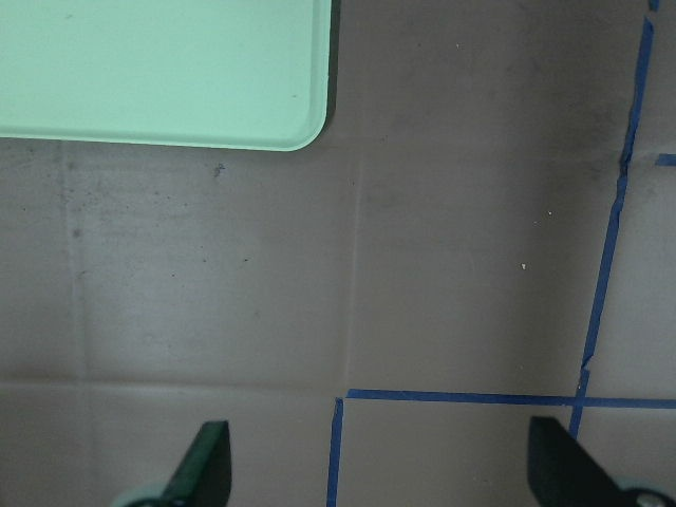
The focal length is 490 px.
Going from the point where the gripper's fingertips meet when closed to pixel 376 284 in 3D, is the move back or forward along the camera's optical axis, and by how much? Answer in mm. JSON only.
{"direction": "forward", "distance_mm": 287}

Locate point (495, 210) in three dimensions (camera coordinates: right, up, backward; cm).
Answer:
(13.9, 3.9, -43.5)

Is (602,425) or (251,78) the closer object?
(251,78)

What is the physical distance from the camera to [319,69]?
40.2 centimetres

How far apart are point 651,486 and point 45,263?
2.066 feet

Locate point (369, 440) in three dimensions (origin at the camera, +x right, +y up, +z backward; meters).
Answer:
(0.029, -0.183, -0.483)

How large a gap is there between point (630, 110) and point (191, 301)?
41.8cm

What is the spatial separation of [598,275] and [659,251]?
0.06m

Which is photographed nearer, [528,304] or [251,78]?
[251,78]

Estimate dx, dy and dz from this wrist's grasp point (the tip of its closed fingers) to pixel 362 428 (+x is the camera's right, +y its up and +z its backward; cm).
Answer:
(1.1, -11.2, -32.0)

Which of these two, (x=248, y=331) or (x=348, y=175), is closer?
(x=348, y=175)

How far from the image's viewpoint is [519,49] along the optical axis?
40.4 centimetres

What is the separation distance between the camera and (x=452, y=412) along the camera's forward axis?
1.572 feet

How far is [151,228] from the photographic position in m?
0.43

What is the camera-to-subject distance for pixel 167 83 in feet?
1.31

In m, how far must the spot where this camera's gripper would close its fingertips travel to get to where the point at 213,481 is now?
0.06

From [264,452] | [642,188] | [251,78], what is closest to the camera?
[251,78]

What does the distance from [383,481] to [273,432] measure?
0.12 meters

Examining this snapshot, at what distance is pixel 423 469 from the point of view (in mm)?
493

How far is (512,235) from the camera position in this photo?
440mm

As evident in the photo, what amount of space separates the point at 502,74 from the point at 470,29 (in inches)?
1.78

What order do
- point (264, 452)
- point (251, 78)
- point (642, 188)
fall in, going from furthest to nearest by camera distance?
point (264, 452) > point (642, 188) > point (251, 78)

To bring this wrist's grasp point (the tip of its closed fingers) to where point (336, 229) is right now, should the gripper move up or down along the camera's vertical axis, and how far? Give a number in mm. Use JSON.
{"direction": "up", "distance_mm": 80}

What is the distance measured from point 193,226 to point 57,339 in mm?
167

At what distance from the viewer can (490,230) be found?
1.439ft

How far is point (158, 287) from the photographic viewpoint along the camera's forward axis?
1.445 ft

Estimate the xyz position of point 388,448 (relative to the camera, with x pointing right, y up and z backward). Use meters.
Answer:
(0.048, -0.192, -0.486)
